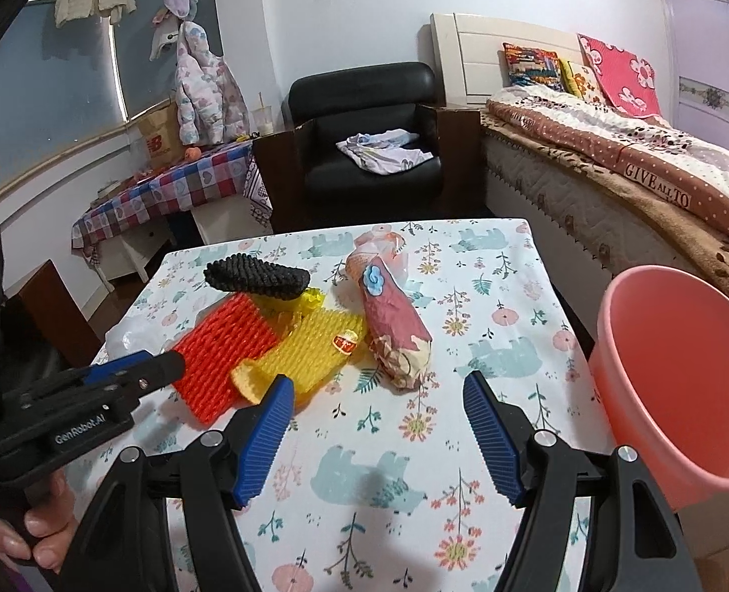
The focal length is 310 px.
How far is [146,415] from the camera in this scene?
20.6 centimetres

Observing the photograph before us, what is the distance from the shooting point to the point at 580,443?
13.6cm

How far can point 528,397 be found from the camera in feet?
0.572

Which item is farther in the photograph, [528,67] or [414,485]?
[528,67]

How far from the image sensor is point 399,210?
1.208 meters

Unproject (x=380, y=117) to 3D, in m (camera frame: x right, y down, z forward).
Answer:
(0.073, -0.911, 1.385)

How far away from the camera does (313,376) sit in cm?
18.5

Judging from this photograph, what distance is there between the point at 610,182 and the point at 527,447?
2.220ft

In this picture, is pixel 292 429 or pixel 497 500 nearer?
pixel 497 500

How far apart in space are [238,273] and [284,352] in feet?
0.220

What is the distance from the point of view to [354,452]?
170 millimetres

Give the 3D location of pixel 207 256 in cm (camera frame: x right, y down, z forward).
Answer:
(-22.3, -5.6, 39.4)

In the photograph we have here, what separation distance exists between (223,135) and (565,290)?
176.4 cm

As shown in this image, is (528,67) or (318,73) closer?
(528,67)

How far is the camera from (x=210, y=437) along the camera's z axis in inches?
2.83

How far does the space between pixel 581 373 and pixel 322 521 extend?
19.1 cm

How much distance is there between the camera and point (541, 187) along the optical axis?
760mm

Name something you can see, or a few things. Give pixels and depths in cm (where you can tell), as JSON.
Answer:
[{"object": "rolled paper packet", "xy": [400, 338], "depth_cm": 20.3}, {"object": "orange bag", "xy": [382, 248], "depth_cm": 26.8}, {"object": "pink bucket", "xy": [687, 383]}]
